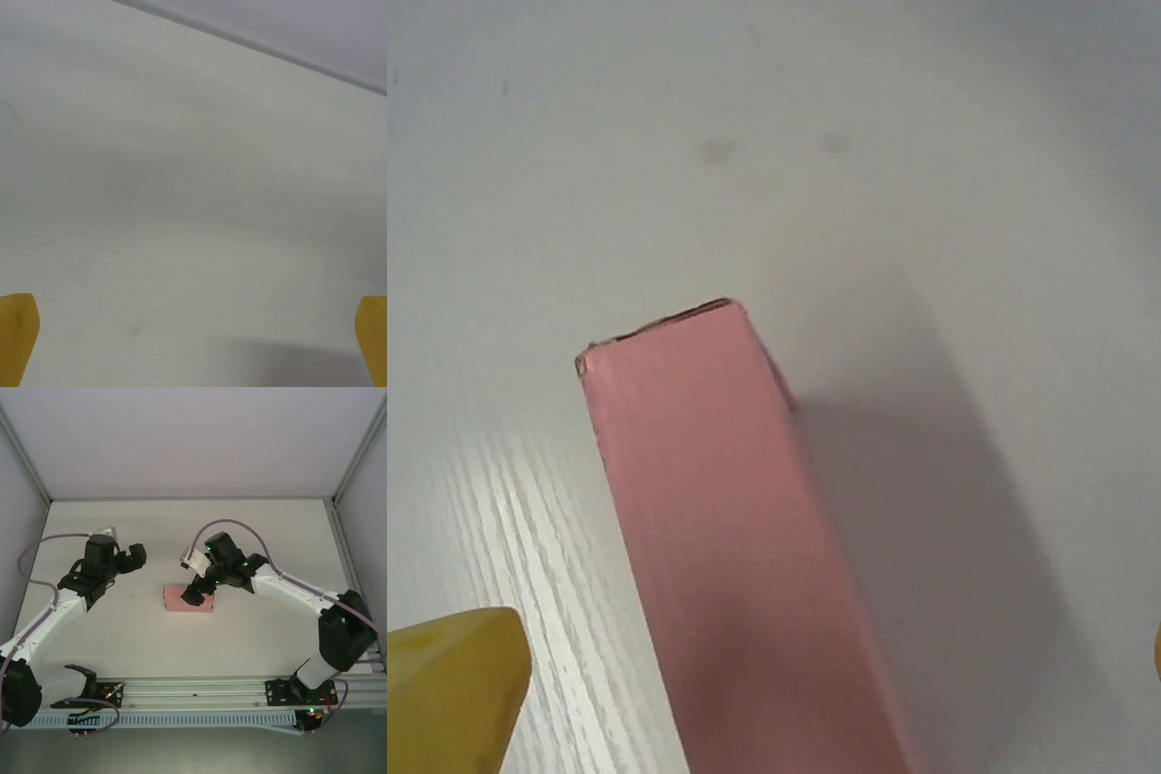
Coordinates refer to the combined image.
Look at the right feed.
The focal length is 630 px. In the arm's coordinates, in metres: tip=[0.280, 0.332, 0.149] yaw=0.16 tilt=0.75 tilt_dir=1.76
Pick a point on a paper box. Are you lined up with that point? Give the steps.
Paper box: at (745, 549)
Spot straight below the gripper: (840, 614)
Offset right in the picture ≈ -0.019 m
Offset up in the picture ≈ 0.013 m
Picture right, in the arm's axes = (cos(yaw), sin(yaw)) = (cos(0.16), sin(0.16)) = (0.987, 0.159)
Picture up, in the arm's axes = (-sin(yaw), cos(yaw)) = (-0.159, 0.987)
Move = offset right * picture right + offset up * picture up = -0.019 * (0.987, 0.159) + 0.013 * (-0.159, 0.987) = (-0.021, 0.010) m
Target = tip + move = (0.280, 0.332) + (-0.021, 0.010) = (0.259, 0.342) m
Distance to move = sqrt((-0.021)^2 + 0.010^2) = 0.023 m
Lined up (within 0.02 m)? 0.023 >= 0.02, so no
